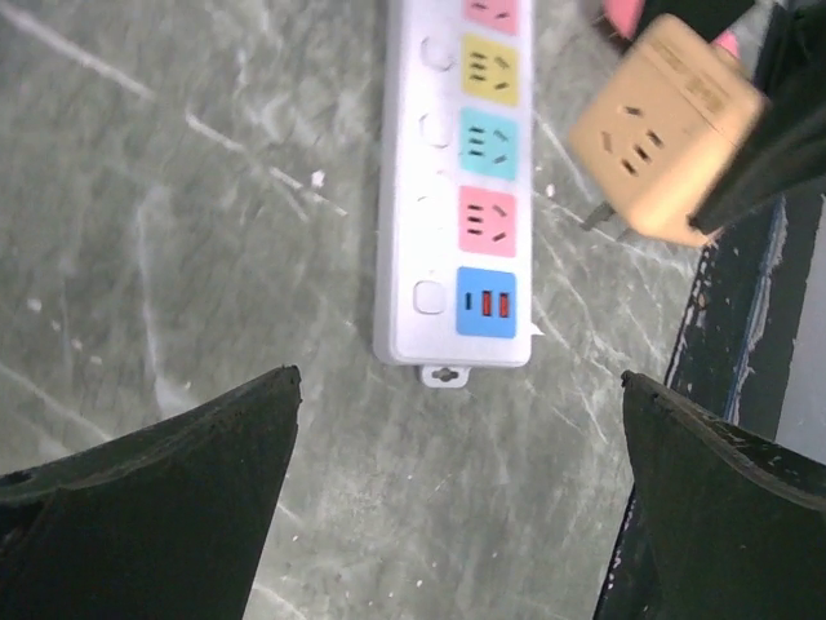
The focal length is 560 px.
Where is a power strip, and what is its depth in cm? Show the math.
Pixel: (454, 216)
Opposite edges: (380, 193), (531, 193)
Size in the image = 531 - 380 = 151 px
Actual size: about 8.1 cm
Depth = focal length * actual size / size in the image = 560 * 8.1 / 151 = 30.0 cm
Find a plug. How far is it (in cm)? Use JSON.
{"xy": [656, 136], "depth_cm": 18.5}
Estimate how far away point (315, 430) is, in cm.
26.4
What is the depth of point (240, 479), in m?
0.11
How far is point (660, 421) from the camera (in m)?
0.12
